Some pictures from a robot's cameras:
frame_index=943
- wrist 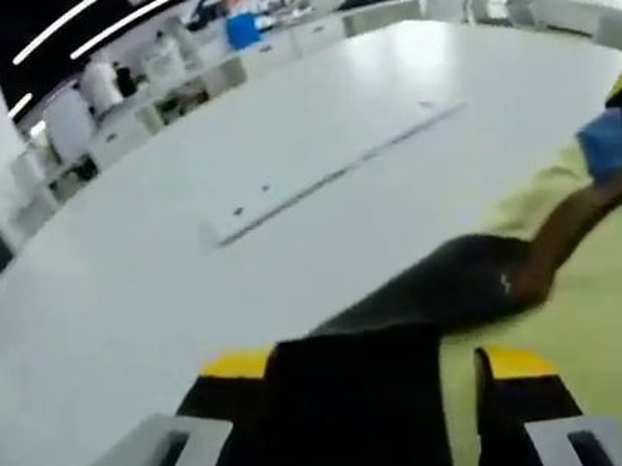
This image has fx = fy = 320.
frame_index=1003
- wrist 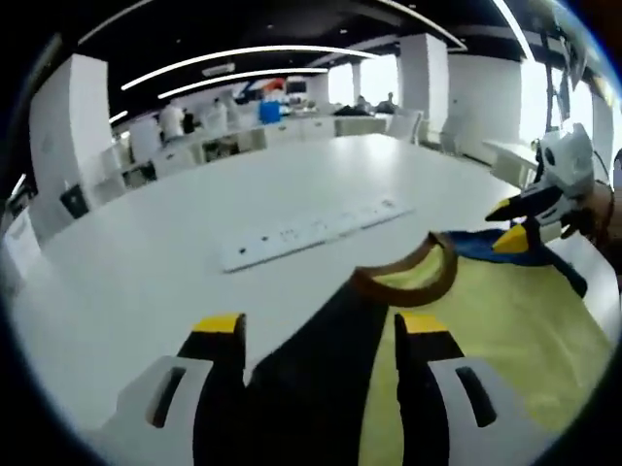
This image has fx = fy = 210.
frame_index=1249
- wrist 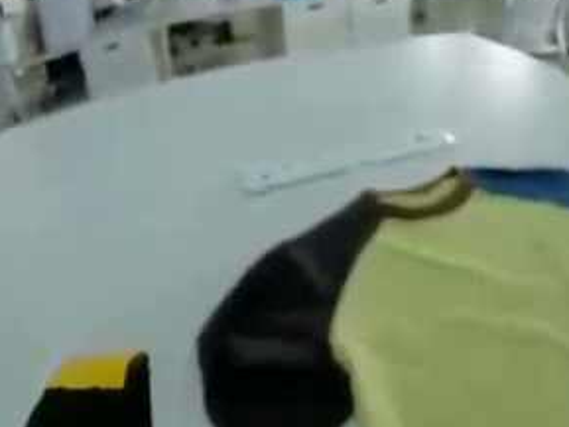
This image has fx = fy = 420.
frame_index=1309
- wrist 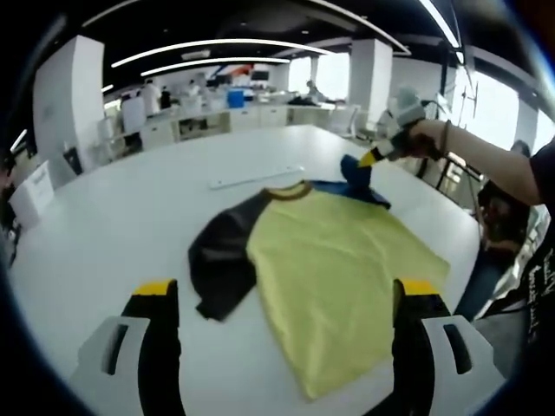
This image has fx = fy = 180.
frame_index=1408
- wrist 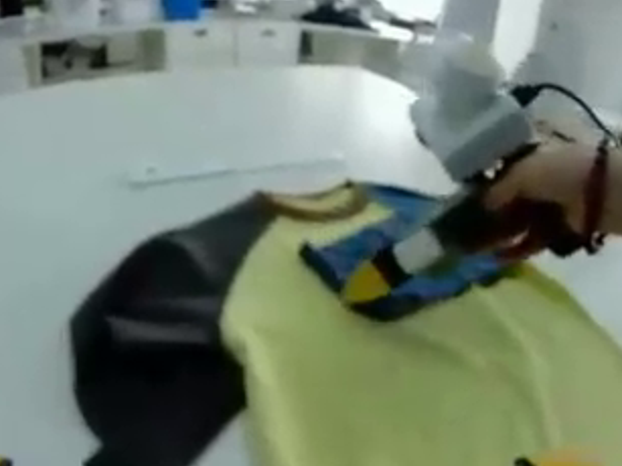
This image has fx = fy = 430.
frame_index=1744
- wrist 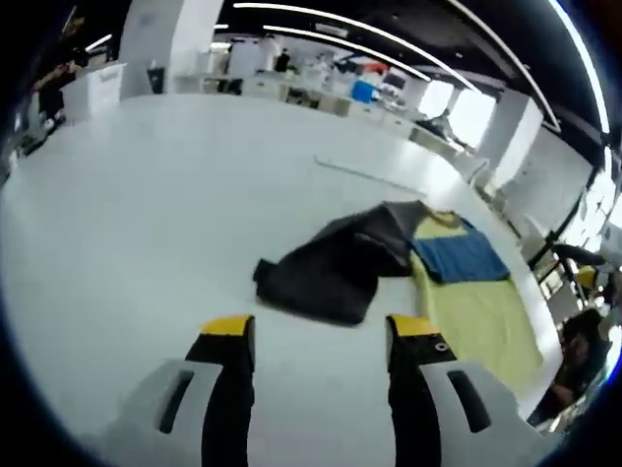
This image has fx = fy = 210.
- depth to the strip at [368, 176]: 43.1 cm
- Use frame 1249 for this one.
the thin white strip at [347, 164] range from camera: 52.8 cm
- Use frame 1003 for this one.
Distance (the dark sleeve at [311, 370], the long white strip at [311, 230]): 17.9 cm
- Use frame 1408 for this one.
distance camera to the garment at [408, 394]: 26.5 cm
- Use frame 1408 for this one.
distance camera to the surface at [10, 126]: 59.3 cm
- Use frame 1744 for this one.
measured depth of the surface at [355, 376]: 14.7 cm
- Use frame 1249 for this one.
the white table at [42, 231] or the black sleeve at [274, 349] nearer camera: the black sleeve
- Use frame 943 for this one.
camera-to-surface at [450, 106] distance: 29.4 cm
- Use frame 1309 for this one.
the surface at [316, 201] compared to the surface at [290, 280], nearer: the surface at [290, 280]
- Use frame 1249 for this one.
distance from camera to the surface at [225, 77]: 92.6 cm
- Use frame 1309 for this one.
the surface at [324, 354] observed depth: 16.9 cm
